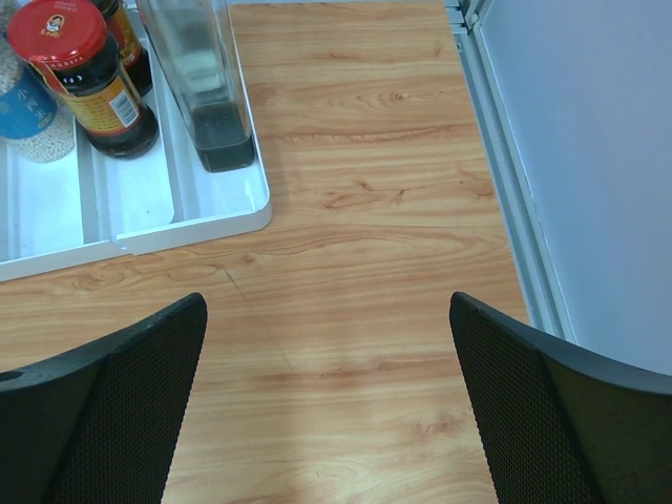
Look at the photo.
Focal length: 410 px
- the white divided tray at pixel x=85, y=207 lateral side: left
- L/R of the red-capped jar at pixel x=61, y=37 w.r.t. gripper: left
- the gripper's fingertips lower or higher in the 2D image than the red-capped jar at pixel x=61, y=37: lower
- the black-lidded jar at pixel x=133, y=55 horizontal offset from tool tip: 0.193m left
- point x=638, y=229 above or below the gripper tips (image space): above
